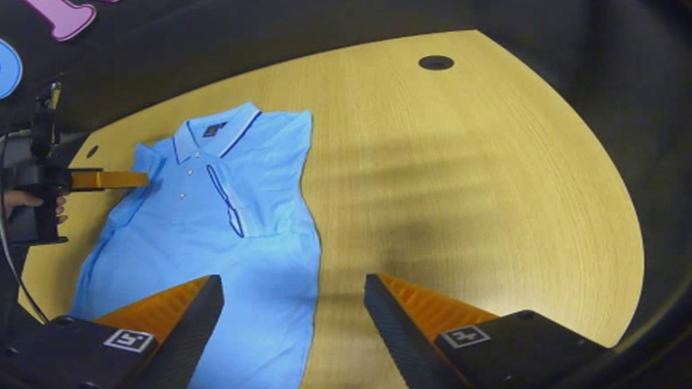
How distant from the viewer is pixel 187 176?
1.289 ft

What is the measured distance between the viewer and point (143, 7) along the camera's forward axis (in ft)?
1.057

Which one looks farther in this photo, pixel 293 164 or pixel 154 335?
pixel 293 164

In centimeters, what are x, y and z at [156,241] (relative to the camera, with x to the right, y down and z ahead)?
(-27.2, 8.7, 35.1)

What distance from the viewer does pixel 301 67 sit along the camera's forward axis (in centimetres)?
51.5

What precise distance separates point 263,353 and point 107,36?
671 millimetres

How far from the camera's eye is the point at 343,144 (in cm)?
37.4

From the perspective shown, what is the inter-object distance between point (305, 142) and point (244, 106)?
17.1cm

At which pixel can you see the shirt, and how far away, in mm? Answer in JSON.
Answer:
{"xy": [215, 233], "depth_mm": 334}

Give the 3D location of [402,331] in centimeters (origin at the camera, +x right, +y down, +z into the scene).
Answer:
(2.4, 6.0, 10.0)

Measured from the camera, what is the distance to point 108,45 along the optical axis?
1.167 feet

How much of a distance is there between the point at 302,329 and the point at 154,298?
188 millimetres

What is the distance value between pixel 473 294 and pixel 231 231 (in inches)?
11.13

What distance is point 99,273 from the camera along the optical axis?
0.343 m

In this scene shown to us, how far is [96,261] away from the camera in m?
0.357

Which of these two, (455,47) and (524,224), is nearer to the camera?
(524,224)

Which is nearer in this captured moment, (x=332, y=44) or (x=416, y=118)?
(x=416, y=118)

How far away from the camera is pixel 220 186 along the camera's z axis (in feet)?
1.190
